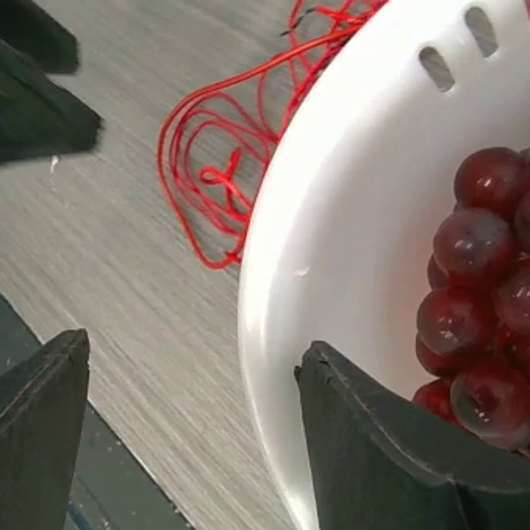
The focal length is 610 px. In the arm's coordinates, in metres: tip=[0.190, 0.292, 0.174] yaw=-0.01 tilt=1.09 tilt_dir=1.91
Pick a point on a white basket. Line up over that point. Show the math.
White basket: pixel (354, 196)
Going straight down, the gripper lands at: (384, 350)
Gap right in the image: about 0.034 m (as if seen from straight overhead; perspective puts the point's pixel left of the landing spot)
Gap up in the image: about 0.039 m
Image right, in the arm's axes = (cos(yaw), sin(yaw)) = (cos(-0.01), sin(-0.01)) = (1.000, -0.010)
Image up, in the arm's axes = (-sin(yaw), cos(yaw)) = (0.010, 1.000)
Move = gap right * image right + gap up * image up = 0.034 * (1.000, -0.010) + 0.039 * (0.010, 1.000) = (0.034, 0.039) m
Goal = tip + move = (0.190, 0.292) + (0.034, 0.039) = (0.224, 0.331) m
Length of the move = sqrt(0.034^2 + 0.039^2) = 0.052 m
Lined up before the move (within 0.02 m)? 0.052 >= 0.02, so no
